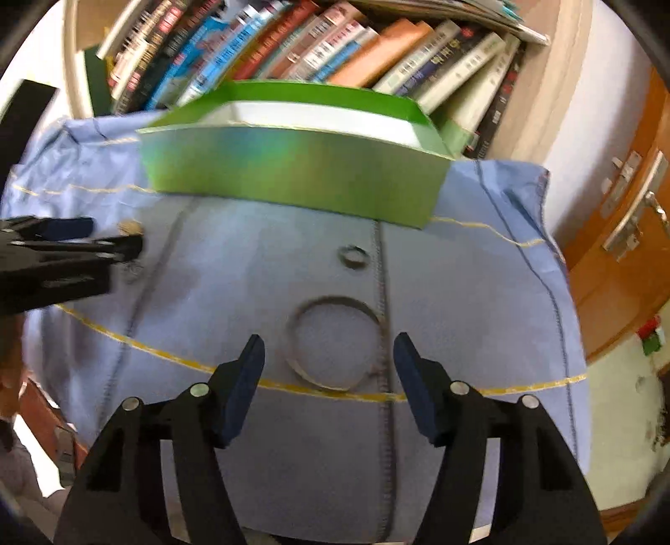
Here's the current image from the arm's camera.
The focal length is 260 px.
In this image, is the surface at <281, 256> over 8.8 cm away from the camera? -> Yes
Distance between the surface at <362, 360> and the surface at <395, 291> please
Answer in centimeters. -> Roughly 5.7 cm
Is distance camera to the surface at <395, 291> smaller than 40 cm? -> Yes
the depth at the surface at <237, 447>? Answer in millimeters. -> Roughly 103 mm
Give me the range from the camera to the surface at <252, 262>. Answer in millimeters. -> Roughly 177 mm
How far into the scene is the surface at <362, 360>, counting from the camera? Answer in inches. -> Roughly 5.6 in
